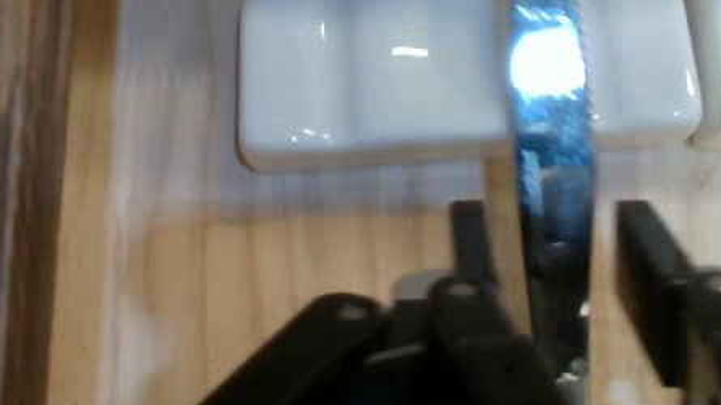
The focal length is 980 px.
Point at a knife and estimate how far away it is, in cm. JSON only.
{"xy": [546, 63], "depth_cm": 20.8}
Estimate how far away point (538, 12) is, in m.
0.211
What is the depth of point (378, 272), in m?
0.237
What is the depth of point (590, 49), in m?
0.226
